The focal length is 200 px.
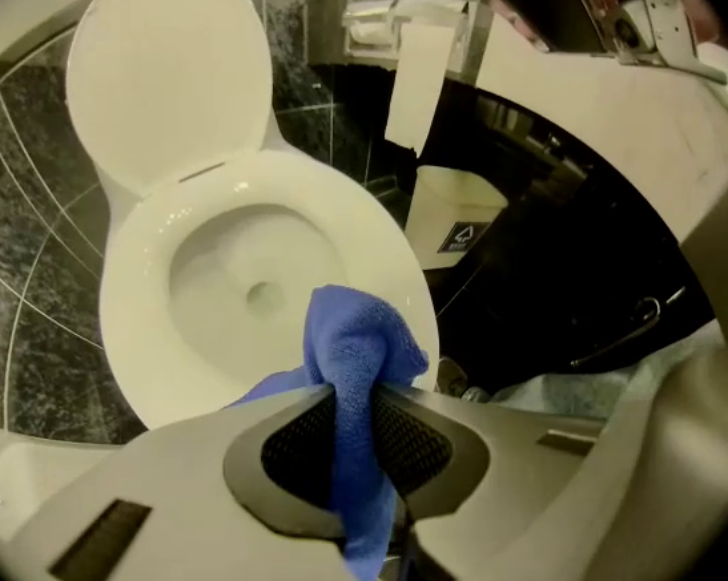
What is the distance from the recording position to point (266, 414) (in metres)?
0.064

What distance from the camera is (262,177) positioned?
272mm

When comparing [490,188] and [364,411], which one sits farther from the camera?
[490,188]

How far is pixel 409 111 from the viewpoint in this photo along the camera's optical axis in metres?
0.315

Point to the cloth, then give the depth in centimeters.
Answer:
[352,346], 9.9 centimeters

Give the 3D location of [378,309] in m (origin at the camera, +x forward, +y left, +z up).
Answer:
(0.105, -0.008, -0.010)

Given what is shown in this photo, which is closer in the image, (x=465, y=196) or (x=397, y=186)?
(x=465, y=196)

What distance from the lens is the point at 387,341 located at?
10.4cm

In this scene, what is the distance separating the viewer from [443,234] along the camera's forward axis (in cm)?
57.1

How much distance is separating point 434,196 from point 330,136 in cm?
49.5

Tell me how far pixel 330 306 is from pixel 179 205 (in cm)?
31.4

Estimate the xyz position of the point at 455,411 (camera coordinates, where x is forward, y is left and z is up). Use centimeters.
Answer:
(6.6, -3.5, -4.5)

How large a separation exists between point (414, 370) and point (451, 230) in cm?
54.7

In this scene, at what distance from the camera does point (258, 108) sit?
26.0 cm

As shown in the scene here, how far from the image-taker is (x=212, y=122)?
227 mm

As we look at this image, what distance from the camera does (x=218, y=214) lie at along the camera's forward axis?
27.8 cm

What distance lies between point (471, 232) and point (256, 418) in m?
0.676

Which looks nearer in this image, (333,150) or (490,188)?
(490,188)
